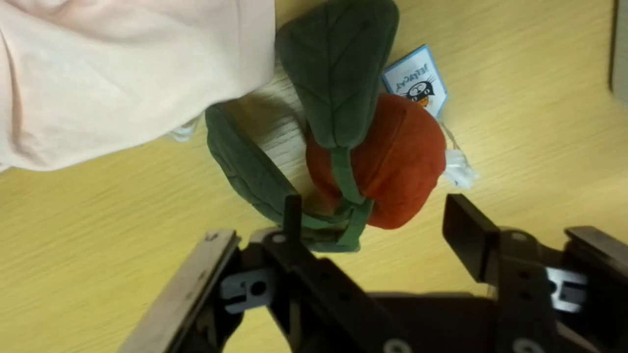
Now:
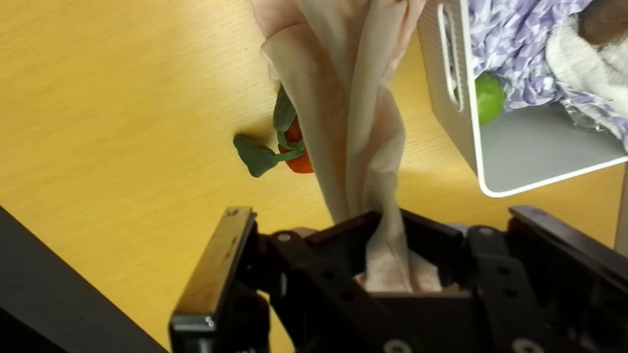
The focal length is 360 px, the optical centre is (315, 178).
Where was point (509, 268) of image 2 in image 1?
on the gripper
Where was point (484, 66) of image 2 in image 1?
out of view
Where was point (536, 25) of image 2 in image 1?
out of view
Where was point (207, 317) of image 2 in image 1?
on the gripper
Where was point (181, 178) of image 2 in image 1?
[116, 245]
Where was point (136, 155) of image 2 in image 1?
[16, 211]
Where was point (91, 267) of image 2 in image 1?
out of view
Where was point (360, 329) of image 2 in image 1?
on the gripper
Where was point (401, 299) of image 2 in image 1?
on the gripper
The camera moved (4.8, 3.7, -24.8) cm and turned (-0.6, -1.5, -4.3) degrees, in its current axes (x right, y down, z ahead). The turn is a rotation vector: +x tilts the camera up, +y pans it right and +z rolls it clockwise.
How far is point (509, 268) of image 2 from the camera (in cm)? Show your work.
Match in image 1: it moves with the camera, so can't triangulate
Depth ≈ 9.4 cm
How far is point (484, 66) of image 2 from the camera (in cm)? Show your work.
Match in image 1: out of view, so can't triangulate
Depth ≈ 36.9 cm
